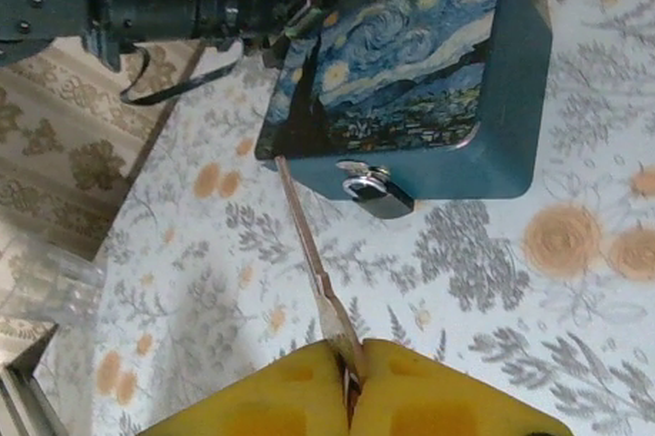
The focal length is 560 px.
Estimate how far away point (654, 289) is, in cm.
26.3
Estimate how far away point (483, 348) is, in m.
0.304
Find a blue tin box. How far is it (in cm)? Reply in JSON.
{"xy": [417, 87], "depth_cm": 31.4}
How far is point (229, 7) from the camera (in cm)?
32.8
